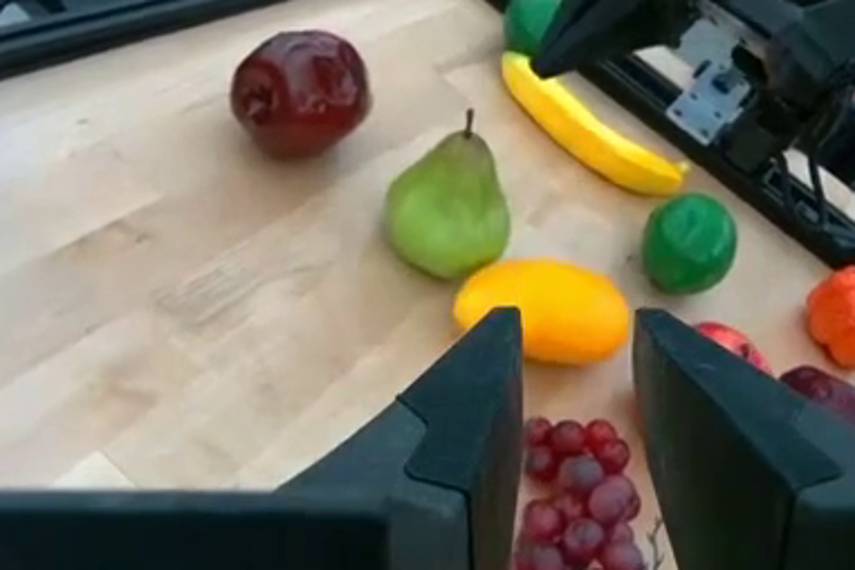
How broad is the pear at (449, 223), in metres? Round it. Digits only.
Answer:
0.07
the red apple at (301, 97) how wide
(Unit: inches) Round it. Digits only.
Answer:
3
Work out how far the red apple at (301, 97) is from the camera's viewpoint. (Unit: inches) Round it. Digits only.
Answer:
16
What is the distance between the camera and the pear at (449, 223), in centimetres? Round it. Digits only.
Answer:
42
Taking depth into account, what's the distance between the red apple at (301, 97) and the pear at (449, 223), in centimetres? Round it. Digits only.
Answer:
11
